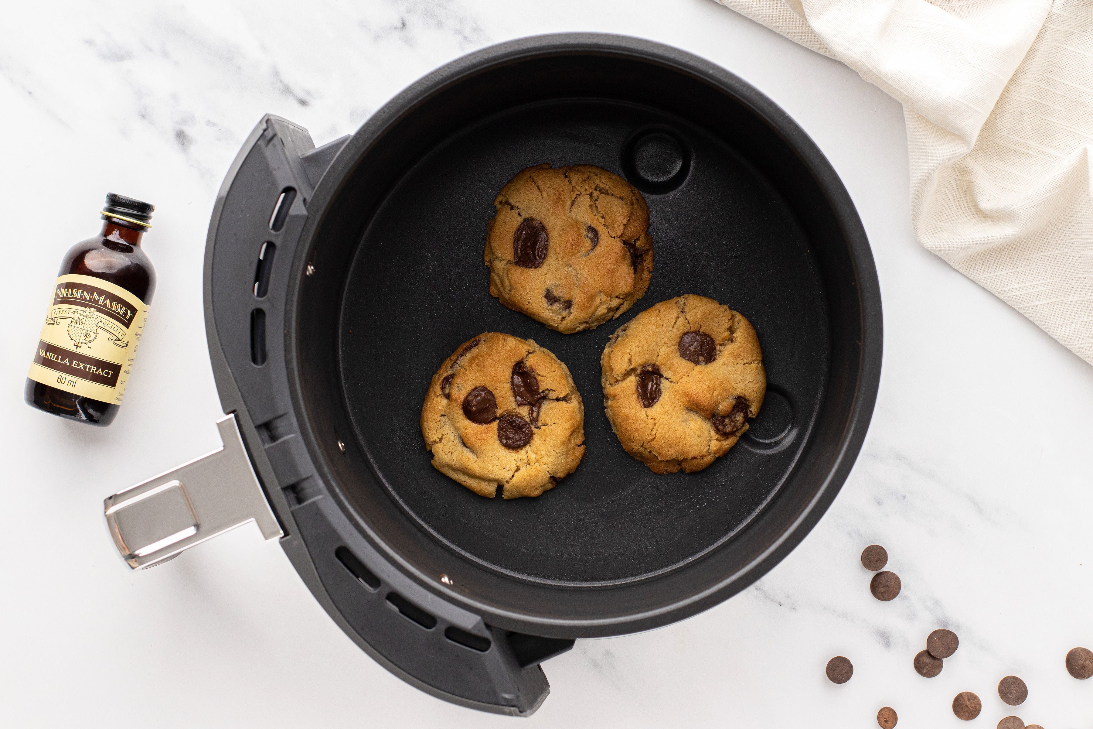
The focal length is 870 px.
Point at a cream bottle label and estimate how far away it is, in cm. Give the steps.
Position in the image: (89, 338)
Edge pixels: (76, 394), (103, 281)
Size in pixels = √((103 − 76)² + (394 − 281)²) = 116 px
Real size ≈ 5.2 cm
Depth = focal length × real size ÷ size in pixels = 870 × 5.2 ÷ 116 = 39.0 cm
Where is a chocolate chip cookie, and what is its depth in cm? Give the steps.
Position in the image: (683, 381)
Edge pixels: (646, 465), (716, 303)
Size in pixels = √((716 − 646)² + (465 − 303)²) = 176 px
Real size ≈ 8.2 cm
Depth = focal length × real size ÷ size in pixels = 870 × 8.2 ÷ 176 = 40.5 cm
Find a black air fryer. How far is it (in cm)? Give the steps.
Position in the image: (417, 291)
Edge pixels: (117, 542), (849, 203)
Size in pixels = √((849 − 117)² + (542 − 203)²) = 807 px
Real size ≈ 36.9 cm
Depth = focal length × real size ÷ size in pixels = 870 × 36.9 ÷ 807 = 39.8 cm
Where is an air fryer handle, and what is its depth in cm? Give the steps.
Position in the image: (190, 505)
Edge pixels: (114, 538), (253, 474)
Size in pixels = √((253 − 114)² + (538 − 474)²) = 153 px
Real size ≈ 6.0 cm
Depth = focal length × real size ÷ size in pixels = 870 × 6.0 ÷ 153 = 34.1 cm
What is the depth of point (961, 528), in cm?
42.8
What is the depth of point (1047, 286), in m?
0.412
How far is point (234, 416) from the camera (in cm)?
34.2
